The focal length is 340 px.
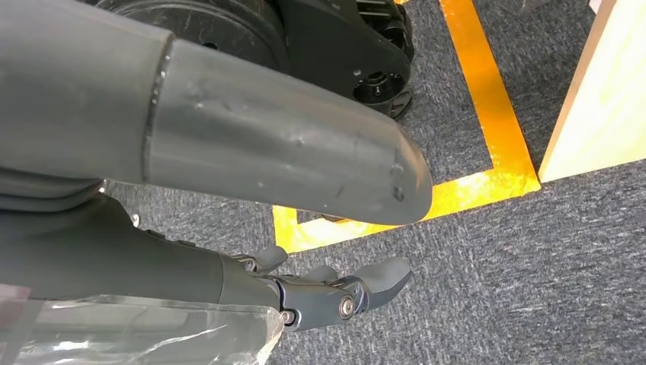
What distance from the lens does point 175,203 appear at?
1.045 m

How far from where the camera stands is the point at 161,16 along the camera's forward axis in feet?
0.592

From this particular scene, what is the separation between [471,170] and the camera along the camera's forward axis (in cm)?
69.4

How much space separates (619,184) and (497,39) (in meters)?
0.388

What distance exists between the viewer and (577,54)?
67.4cm

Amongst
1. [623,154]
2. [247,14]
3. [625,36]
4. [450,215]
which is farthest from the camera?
[450,215]

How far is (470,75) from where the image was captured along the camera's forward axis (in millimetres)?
758

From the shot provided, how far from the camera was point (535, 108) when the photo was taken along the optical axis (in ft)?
2.219

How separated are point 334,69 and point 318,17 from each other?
0.209 feet

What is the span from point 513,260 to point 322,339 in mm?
412

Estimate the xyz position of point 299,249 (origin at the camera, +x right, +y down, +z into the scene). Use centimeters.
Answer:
(-5.6, 16.2, 80.9)

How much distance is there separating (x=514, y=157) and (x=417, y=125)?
0.700 feet

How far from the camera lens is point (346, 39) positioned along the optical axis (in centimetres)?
27.4

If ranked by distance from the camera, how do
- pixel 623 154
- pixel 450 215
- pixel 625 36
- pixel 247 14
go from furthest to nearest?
pixel 450 215
pixel 623 154
pixel 625 36
pixel 247 14

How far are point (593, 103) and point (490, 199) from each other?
1.022 ft

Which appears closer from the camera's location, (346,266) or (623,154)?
(623,154)

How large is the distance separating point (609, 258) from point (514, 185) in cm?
18.3

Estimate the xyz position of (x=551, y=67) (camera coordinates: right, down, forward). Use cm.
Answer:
(46.4, -23.2, 68.8)

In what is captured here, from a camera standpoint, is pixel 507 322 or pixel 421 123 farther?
pixel 421 123

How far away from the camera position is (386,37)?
32.0 cm

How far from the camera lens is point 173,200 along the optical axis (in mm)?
1055

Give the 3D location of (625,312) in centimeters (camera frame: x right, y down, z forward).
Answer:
(47.1, 20.6, 52.7)

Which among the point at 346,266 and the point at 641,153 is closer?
the point at 641,153
